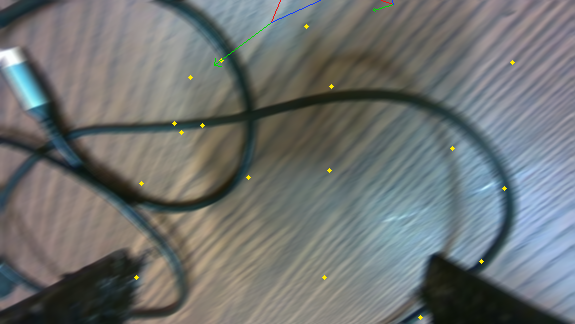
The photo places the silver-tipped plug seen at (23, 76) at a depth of 0.14 m.
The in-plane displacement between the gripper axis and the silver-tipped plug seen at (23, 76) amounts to 0.13 m to the left and 0.05 m up.
